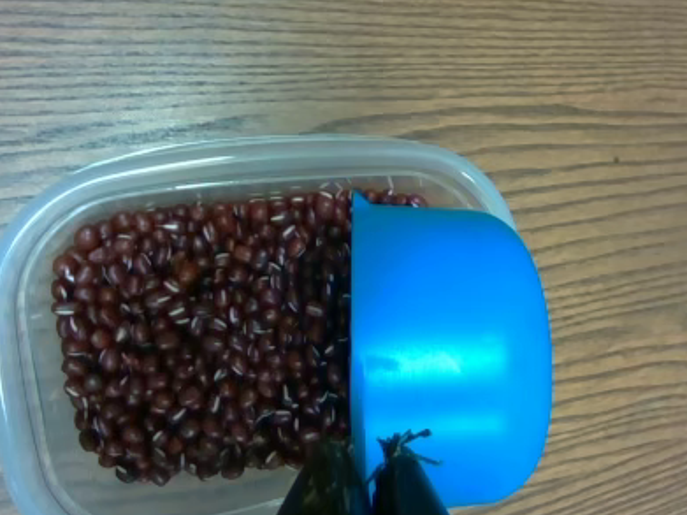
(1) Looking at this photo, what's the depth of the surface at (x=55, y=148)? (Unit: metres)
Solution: Somewhere near 0.214 metres.
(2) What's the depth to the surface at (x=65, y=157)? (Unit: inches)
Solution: 8.5 inches.
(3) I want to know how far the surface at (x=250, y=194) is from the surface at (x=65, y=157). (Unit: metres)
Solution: The distance is about 0.079 metres.
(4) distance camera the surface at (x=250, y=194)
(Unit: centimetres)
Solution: About 18.6 centimetres.
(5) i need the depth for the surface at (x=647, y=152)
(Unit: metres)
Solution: Estimated at 0.298 metres.
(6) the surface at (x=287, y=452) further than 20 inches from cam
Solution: nope
